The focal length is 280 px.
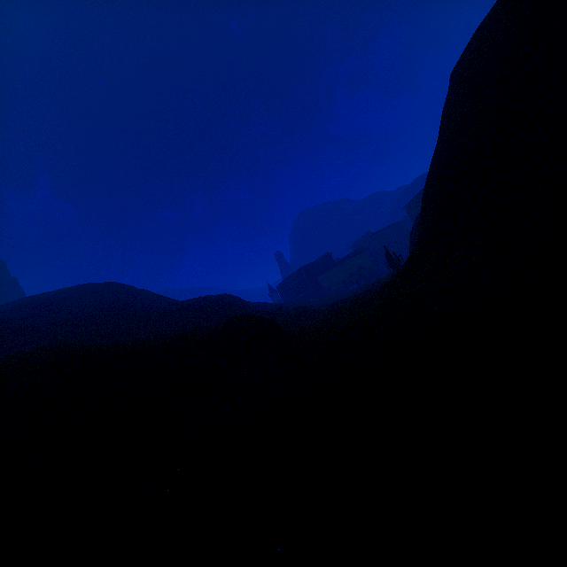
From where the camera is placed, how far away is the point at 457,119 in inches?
590

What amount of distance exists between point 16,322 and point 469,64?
1936 inches

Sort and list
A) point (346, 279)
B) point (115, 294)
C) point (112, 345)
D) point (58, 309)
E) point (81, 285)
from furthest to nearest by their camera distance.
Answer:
point (346, 279), point (81, 285), point (115, 294), point (58, 309), point (112, 345)

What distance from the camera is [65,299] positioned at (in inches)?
1681

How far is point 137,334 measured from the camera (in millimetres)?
30453

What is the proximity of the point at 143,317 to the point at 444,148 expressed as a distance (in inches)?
1369

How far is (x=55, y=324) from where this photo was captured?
3244 centimetres

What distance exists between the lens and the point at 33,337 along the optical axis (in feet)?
96.2

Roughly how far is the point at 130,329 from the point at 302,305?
29.2 meters

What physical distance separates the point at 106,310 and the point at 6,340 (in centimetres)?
1007

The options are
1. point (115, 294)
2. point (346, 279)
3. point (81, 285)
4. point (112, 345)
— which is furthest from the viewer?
point (346, 279)

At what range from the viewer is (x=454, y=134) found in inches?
591

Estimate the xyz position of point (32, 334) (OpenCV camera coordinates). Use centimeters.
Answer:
(-2656, 539, 2998)

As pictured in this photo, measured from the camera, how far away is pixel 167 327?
33.1 metres

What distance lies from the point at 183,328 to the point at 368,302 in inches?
877

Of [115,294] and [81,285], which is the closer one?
[115,294]

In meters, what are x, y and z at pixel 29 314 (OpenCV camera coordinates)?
(-32.73, 4.06, 36.56)

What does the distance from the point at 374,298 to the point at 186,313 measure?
26008 millimetres

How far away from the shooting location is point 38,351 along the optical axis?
17359mm

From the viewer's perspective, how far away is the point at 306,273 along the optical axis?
76188 mm

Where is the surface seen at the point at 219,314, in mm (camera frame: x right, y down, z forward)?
(-8135, 3871, 35906)

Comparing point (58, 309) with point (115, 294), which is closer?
point (58, 309)
